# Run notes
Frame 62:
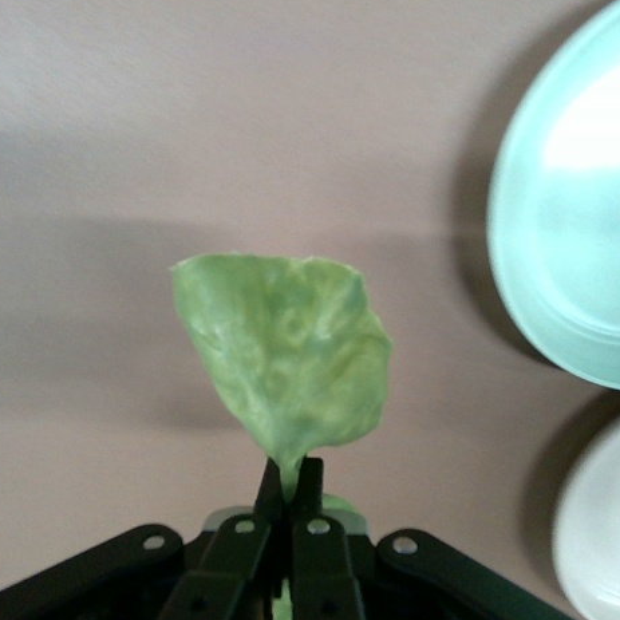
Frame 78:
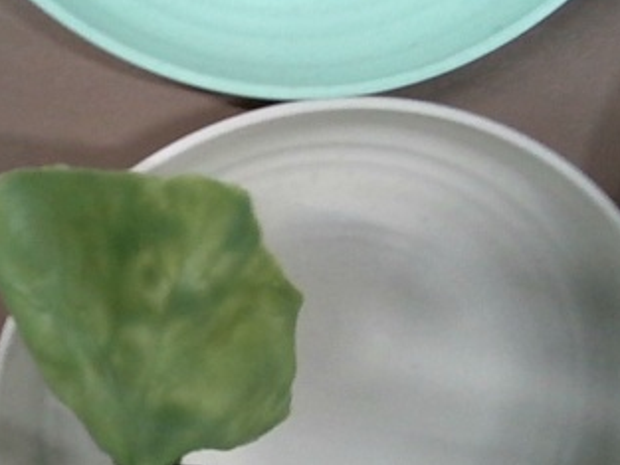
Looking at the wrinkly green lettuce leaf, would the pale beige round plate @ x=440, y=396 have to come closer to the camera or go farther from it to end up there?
closer

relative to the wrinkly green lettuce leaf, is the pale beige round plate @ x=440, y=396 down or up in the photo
down

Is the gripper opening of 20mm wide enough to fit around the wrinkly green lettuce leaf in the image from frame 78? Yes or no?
No

